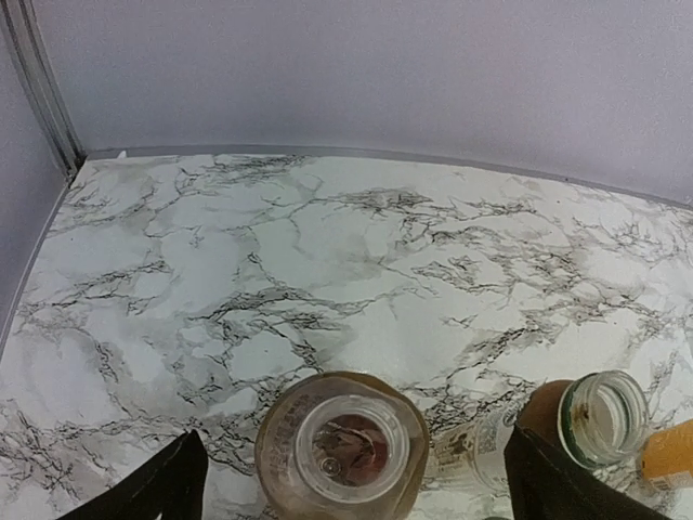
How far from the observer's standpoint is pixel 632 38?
0.295 meters

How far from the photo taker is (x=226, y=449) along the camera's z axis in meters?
0.232

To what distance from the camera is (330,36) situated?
325 millimetres

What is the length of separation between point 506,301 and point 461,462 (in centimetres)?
18.5

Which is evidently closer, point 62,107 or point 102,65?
point 102,65

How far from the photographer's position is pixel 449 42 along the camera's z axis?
1.089 ft

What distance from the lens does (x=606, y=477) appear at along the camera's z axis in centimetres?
23.9

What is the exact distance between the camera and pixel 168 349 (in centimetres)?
26.7

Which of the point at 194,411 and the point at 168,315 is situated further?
the point at 168,315

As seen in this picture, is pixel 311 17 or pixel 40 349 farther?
pixel 311 17

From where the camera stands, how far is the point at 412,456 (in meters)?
0.113

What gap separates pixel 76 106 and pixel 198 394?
396 mm

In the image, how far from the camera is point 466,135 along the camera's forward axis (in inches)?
17.15

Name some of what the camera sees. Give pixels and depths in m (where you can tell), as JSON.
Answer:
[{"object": "amber tea bottle", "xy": [345, 446]}, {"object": "white-labelled bottle", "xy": [591, 418], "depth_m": 0.109}]

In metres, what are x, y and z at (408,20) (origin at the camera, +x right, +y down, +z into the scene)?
(0.056, -0.251, 0.311)

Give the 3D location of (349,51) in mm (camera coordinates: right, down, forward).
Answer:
(-4, -228, 341)

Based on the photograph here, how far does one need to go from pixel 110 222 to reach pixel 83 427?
21.1 centimetres

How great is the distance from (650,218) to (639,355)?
0.939 feet
